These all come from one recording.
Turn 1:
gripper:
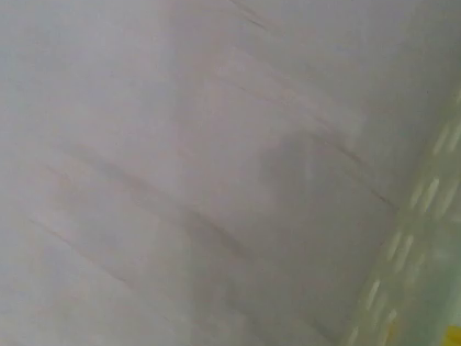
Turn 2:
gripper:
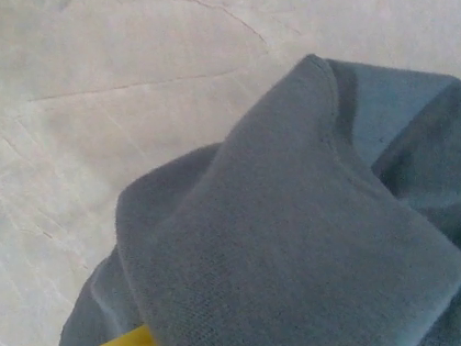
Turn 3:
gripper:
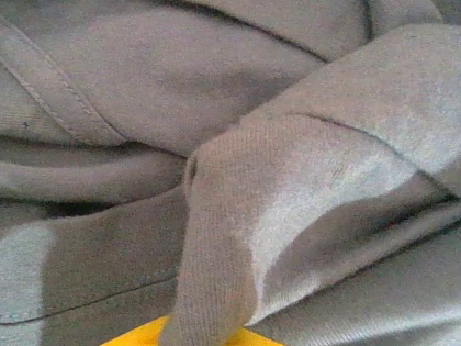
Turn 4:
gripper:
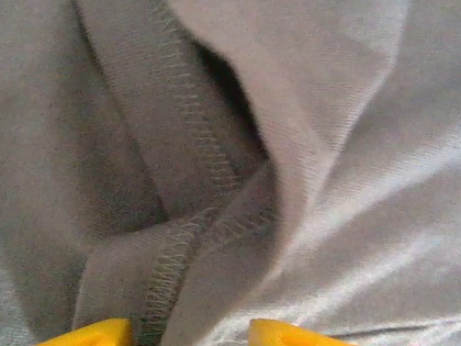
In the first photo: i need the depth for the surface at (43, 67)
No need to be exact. approx. 16 cm
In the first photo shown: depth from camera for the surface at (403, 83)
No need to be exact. approx. 14 cm
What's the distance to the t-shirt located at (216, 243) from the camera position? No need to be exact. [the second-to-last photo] approx. 7 cm
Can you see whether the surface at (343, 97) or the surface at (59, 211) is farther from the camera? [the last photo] the surface at (343, 97)
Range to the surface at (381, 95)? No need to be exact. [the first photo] approx. 14 cm
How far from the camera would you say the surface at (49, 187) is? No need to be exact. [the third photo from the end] approx. 20 cm
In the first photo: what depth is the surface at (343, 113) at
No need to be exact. approx. 14 cm
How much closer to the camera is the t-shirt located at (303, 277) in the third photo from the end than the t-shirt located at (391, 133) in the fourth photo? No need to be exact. 5 cm
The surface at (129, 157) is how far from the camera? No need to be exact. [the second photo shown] approx. 20 cm
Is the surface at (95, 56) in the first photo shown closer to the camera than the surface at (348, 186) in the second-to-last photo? nope
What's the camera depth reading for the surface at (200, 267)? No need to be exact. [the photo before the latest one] approx. 7 cm
